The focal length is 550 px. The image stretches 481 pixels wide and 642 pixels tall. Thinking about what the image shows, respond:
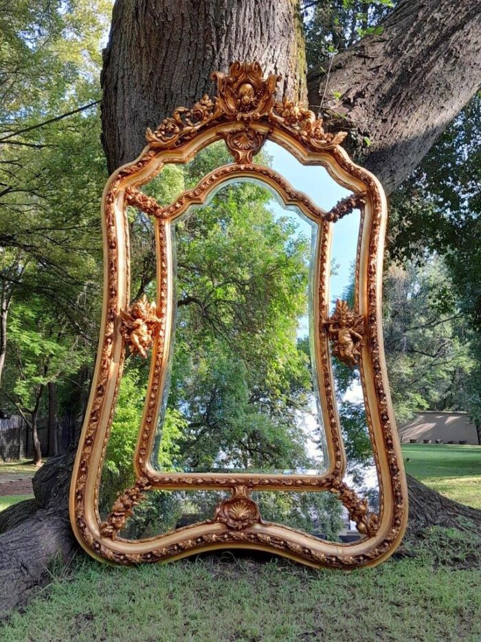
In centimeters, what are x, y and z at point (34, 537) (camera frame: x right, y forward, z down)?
(-94, 251, 99)

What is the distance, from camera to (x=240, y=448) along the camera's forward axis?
2695 mm

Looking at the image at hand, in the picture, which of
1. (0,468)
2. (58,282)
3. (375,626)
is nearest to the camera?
(375,626)

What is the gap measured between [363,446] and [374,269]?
870mm

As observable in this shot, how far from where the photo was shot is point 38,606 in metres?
2.15

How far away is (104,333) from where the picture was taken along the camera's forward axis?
2.69 metres

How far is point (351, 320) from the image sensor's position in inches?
106

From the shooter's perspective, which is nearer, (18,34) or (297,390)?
(297,390)

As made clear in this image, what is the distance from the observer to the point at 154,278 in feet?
9.51

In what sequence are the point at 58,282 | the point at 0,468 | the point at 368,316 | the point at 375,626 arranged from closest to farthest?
the point at 375,626 → the point at 368,316 → the point at 0,468 → the point at 58,282

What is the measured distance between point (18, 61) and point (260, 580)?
6882mm

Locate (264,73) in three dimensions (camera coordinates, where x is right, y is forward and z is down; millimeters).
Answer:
(130, 3004, -1352)

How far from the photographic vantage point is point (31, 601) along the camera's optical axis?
2.21 m

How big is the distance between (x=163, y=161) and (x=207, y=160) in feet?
0.75

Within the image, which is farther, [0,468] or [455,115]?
[0,468]

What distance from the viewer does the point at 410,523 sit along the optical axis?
9.66ft

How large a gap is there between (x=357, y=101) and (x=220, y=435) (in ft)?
7.23

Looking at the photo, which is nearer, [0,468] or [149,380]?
[149,380]

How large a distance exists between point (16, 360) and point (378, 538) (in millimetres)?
9348

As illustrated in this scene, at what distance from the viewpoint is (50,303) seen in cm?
812

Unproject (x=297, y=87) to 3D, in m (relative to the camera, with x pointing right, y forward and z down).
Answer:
(0.33, 3.16, -1.35)

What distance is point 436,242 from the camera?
5379 mm

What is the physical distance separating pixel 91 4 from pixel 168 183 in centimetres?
830
